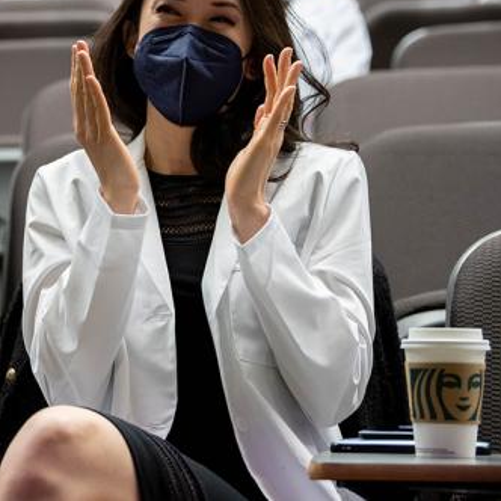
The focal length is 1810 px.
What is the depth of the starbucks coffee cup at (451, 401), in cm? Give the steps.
Endpoints: (445, 327), (445, 457)
Real span ≈ 14.5 cm
Apparent span = 457 - 327 = 130 px
Distance = focal length × real span / apparent span = 1810 × 14.5 / 130 = 201.9 cm
